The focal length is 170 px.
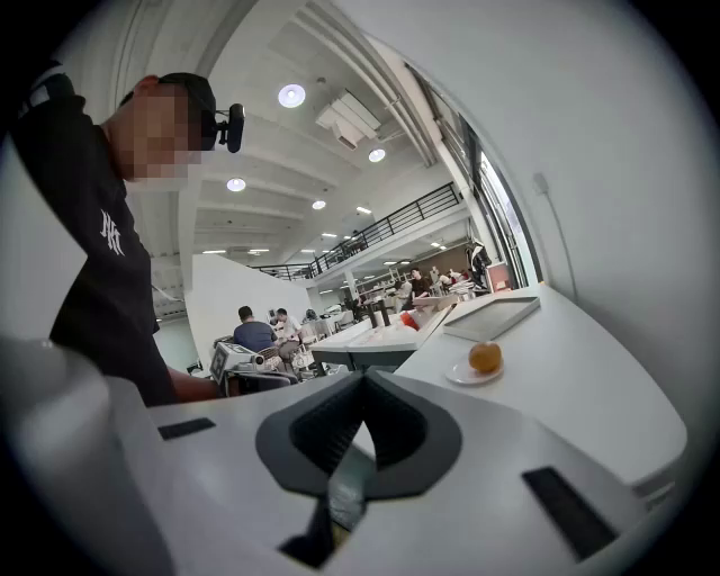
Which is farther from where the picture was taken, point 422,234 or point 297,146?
point 422,234

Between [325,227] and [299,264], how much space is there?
5.962ft

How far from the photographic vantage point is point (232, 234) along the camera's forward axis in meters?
5.180

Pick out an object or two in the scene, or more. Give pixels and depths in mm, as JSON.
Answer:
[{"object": "food", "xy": [484, 357], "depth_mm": 311}]

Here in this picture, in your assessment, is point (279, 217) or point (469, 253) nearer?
point (469, 253)

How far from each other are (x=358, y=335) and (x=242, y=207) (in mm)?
5607

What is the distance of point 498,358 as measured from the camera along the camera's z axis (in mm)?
300

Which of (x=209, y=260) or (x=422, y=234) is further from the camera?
(x=422, y=234)

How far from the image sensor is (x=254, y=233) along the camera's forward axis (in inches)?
224.30

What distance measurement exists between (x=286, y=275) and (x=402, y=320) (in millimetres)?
6226

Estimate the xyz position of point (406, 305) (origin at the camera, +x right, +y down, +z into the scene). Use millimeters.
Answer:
(1018, 394, 3835)

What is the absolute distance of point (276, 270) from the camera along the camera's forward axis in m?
6.126

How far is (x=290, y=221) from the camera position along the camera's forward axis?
19.965ft

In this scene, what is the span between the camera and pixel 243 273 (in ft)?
13.318

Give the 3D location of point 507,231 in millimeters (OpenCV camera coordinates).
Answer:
(2123, -839, 1955)

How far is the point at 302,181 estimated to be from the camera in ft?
15.113

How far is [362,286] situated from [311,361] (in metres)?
3.884

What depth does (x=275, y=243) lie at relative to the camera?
252.41 inches
